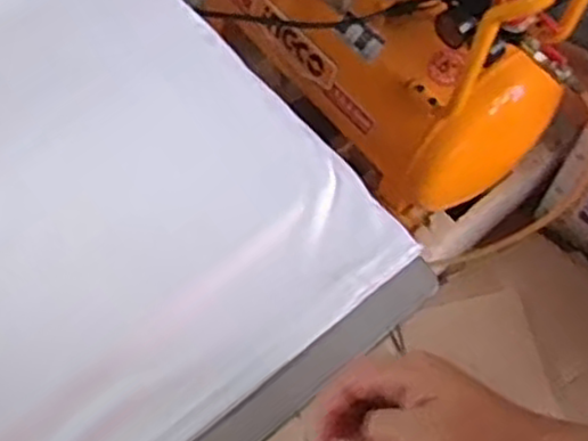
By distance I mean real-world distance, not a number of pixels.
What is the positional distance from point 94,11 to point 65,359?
310 mm

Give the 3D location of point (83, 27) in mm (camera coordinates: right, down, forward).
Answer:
(-190, -175, 710)

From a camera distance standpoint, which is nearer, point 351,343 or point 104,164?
point 351,343

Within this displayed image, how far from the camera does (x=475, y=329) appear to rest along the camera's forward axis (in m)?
1.422

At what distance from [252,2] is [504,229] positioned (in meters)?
0.735

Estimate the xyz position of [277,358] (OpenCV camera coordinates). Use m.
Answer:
(-0.013, 0.102, 0.605)

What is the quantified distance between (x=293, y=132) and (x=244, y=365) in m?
0.192

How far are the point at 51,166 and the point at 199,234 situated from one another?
0.472 ft

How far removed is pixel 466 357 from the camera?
1405 millimetres

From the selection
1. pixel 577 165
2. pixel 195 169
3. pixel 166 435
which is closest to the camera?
pixel 166 435

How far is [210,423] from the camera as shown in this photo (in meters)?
0.592

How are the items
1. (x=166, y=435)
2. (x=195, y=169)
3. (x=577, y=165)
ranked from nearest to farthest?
(x=166, y=435), (x=195, y=169), (x=577, y=165)

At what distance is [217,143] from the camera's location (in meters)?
0.671

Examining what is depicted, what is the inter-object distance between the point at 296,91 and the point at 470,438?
992mm

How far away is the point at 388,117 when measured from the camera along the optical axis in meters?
1.173

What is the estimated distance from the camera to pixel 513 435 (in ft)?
1.386

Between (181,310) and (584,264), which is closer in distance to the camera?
(181,310)

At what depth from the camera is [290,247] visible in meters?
0.636

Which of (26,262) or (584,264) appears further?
(584,264)

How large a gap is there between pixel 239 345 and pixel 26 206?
0.709 feet

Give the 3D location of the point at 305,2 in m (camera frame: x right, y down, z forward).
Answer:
(0.018, -0.328, 1.180)

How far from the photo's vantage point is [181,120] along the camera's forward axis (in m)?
0.681

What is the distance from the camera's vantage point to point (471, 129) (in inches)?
47.57
